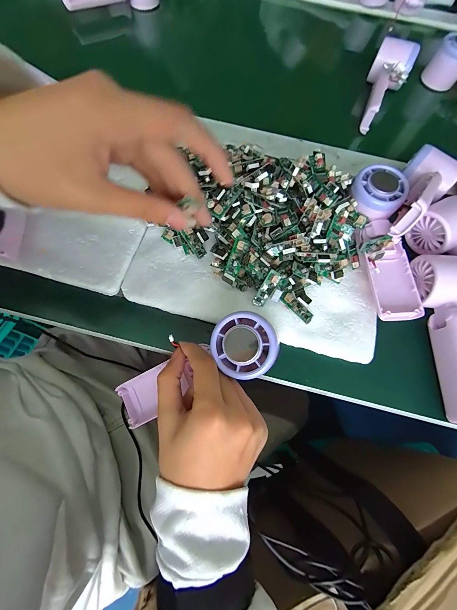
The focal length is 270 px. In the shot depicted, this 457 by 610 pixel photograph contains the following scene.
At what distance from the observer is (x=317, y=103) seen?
108.0cm

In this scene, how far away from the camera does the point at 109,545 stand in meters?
0.30

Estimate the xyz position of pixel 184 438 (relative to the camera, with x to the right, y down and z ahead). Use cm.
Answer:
(-3.2, 9.5, 19.4)

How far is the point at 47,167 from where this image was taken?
0.493 feet

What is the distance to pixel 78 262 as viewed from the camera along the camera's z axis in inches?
11.53

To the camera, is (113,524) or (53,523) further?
(113,524)

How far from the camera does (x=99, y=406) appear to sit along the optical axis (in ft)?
1.25

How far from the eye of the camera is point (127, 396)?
0.27 m

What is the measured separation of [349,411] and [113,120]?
726 millimetres

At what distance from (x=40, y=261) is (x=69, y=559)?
0.945ft

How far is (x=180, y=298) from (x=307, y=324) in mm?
136

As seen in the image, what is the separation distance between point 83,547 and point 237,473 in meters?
0.20

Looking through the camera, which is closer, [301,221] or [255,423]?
[255,423]

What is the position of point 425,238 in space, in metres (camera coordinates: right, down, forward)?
(0.226, -0.076, 0.313)

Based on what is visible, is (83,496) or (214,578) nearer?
(214,578)

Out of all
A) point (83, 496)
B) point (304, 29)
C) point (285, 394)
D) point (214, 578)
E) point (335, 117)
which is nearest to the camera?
point (214, 578)

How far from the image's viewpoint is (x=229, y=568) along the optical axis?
18.4 centimetres

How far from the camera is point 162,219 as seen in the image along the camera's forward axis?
19.2 cm

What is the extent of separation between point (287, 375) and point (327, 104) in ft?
4.01

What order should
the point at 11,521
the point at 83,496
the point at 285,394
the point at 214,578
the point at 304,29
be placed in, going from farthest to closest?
the point at 304,29 → the point at 285,394 → the point at 83,496 → the point at 11,521 → the point at 214,578

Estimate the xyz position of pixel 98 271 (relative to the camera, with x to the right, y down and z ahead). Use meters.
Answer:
(-0.138, -0.035, 0.288)

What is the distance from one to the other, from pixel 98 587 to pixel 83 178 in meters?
0.41

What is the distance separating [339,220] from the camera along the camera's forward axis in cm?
28.2
